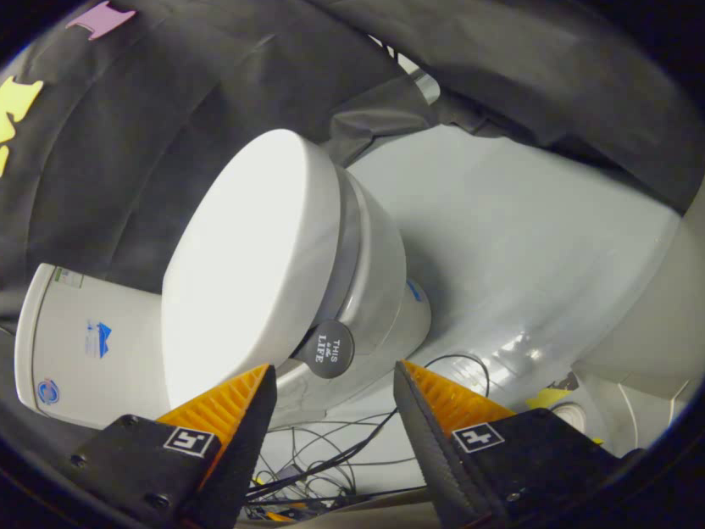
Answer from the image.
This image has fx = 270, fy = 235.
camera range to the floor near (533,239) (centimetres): 47
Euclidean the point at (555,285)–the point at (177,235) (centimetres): 122
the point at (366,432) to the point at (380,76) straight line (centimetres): 121
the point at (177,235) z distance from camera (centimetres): 93
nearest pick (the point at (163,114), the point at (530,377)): point at (530,377)
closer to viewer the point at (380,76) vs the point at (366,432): point at (366,432)
